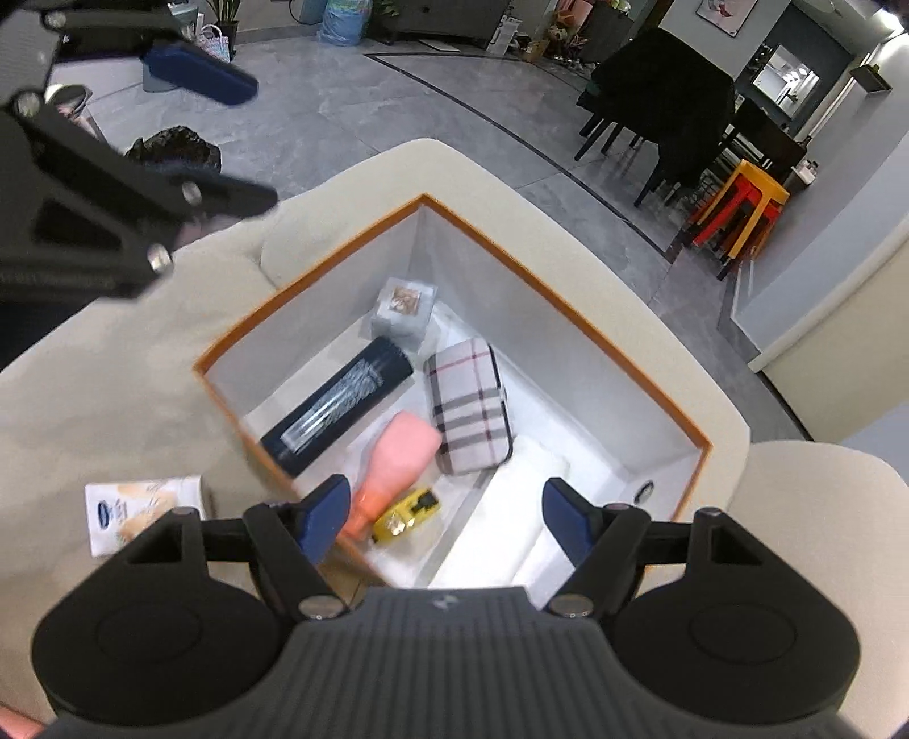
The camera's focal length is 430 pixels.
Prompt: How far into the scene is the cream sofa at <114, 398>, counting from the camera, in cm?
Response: 28.5

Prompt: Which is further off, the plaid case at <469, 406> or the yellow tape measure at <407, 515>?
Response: plaid case

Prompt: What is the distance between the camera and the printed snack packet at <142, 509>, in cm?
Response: 23.6

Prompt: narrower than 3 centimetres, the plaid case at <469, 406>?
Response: no

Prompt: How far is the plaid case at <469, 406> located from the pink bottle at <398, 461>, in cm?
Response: 7.0

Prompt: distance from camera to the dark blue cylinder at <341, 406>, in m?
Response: 0.309

